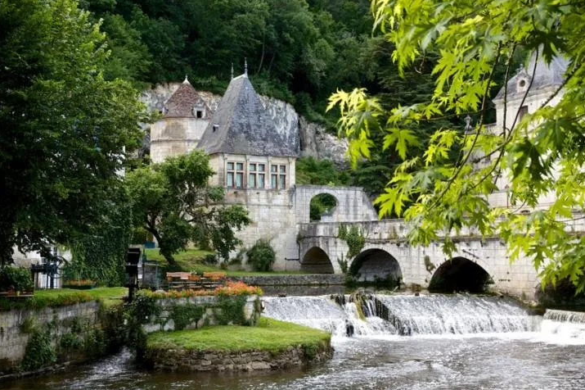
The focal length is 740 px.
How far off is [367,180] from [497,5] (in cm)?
4670

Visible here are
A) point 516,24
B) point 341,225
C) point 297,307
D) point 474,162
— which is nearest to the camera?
point 516,24

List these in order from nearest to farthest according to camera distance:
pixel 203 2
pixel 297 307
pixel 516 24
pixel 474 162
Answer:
pixel 516 24 → pixel 474 162 → pixel 297 307 → pixel 203 2

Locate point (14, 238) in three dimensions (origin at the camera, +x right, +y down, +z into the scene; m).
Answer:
(-6.23, 0.96, 16.52)

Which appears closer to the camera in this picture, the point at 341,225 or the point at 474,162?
the point at 474,162

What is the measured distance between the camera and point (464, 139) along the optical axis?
557cm

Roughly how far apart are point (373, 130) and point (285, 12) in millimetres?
60029

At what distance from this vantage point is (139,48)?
52.1 meters

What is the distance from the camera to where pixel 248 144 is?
40.7 m

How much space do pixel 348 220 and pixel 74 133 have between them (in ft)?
92.0

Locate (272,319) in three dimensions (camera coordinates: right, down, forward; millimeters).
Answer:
(-595, 3758, 22375)

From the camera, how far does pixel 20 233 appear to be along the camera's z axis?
16753 millimetres

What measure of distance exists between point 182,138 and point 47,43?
3152cm

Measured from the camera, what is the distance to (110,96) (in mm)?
17940

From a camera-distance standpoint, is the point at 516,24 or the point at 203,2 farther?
the point at 203,2

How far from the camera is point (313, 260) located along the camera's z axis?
42249 millimetres

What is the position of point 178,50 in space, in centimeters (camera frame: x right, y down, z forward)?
(-878, -1115, 5700)

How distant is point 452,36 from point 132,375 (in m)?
13.8

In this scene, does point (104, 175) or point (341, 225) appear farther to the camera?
point (341, 225)

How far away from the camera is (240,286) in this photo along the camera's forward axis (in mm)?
20376

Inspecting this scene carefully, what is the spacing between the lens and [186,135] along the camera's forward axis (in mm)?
47754

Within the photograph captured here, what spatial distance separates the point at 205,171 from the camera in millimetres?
32940

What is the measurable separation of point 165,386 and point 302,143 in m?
45.2
